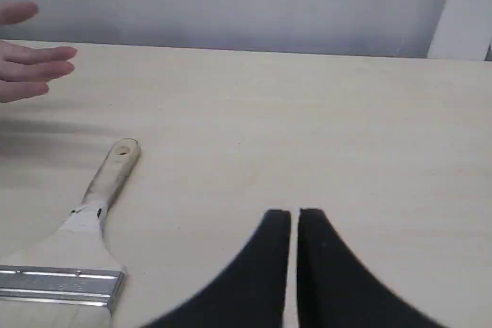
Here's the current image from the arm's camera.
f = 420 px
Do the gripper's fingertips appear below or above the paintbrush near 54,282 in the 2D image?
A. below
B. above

B

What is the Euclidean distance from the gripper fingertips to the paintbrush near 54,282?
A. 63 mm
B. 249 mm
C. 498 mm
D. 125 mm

B

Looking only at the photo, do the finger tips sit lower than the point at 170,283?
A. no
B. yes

A

